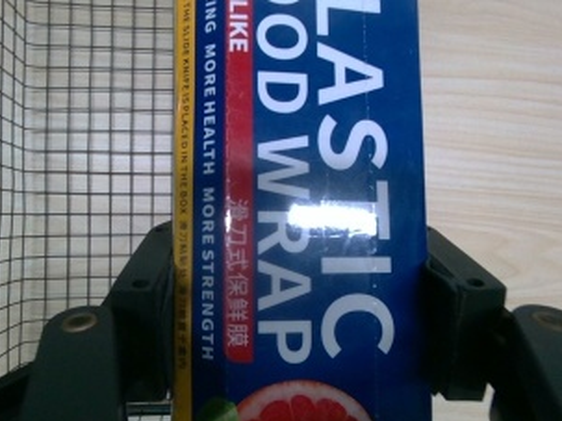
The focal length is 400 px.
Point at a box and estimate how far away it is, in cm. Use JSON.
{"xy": [301, 212], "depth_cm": 7.5}
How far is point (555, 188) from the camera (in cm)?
28.0
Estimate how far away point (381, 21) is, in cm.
8.1
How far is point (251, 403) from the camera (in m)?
0.069
